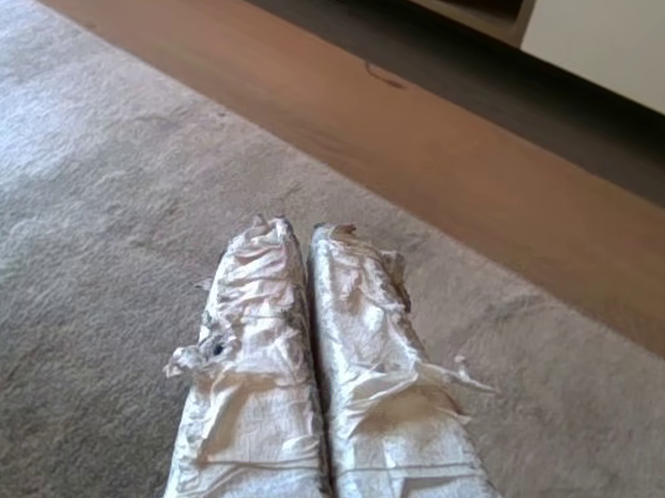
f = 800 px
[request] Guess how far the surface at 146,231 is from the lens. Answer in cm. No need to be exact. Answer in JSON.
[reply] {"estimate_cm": 102}
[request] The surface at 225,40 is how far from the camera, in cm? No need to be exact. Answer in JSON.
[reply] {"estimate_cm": 142}
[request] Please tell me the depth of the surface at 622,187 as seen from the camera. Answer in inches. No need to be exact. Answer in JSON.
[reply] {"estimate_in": 50}
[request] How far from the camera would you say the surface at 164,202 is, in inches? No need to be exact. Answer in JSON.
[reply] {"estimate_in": 42}
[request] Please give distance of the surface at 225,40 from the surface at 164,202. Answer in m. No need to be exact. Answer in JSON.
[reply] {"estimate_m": 0.46}
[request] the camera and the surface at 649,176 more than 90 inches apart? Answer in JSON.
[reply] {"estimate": false}
